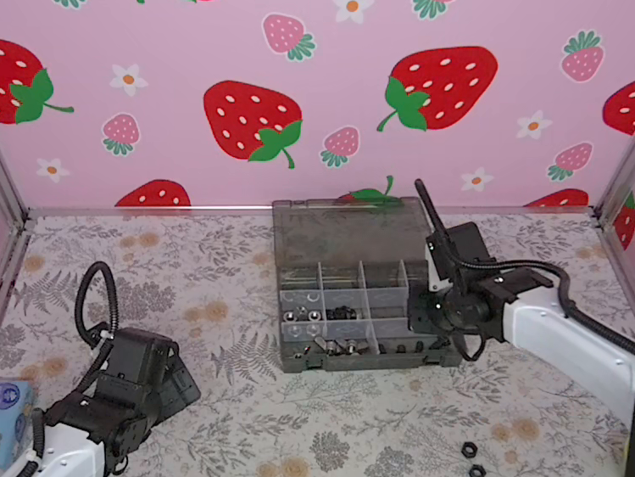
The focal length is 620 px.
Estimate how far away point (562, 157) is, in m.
1.19
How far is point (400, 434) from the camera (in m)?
0.94
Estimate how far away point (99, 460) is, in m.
0.58
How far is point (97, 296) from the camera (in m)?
1.11
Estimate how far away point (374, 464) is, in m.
0.91
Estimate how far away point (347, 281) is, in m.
1.13
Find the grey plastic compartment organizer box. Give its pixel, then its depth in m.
(320, 249), 1.170 m
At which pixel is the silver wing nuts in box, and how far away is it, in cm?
(333, 349), 102.0 cm
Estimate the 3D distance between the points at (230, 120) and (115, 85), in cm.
20.5
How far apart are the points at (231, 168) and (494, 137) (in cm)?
49.6
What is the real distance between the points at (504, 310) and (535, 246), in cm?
59.8
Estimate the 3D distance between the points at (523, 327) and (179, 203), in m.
0.80
